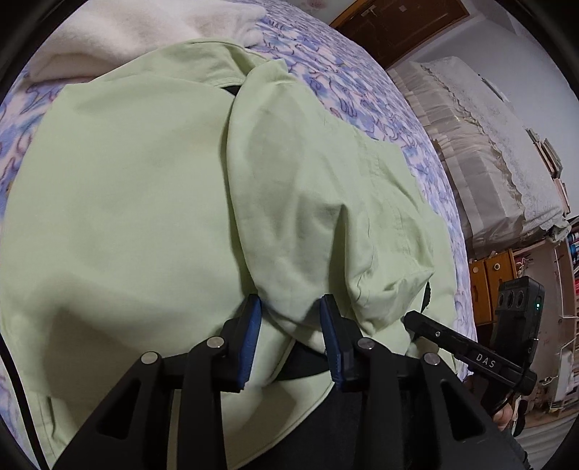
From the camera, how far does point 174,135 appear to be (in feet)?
0.373

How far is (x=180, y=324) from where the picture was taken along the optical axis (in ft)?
0.332

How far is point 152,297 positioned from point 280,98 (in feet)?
0.519

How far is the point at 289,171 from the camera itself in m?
0.122

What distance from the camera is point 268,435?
0.101 m

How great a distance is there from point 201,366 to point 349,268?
91 mm

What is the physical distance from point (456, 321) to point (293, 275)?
40.9cm

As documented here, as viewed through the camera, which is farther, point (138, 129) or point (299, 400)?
point (299, 400)

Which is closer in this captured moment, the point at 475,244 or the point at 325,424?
the point at 325,424

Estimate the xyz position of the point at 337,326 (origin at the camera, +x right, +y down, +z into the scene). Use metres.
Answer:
(0.022, 0.036, 0.093)

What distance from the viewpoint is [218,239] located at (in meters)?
0.121

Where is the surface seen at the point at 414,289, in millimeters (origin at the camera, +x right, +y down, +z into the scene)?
(112, 39, 174)

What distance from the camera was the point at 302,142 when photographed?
0.131 metres

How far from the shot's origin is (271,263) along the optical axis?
4.65 inches

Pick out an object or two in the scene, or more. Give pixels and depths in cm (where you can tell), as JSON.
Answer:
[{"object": "folded white blanket", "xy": [126, 32]}, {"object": "light green garment", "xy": [126, 202], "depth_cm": 9.6}, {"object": "blue floral cover", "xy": [362, 83], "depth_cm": 43.9}]

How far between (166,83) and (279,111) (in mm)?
87

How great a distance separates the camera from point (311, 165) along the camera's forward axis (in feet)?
0.414

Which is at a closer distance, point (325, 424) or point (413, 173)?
point (325, 424)
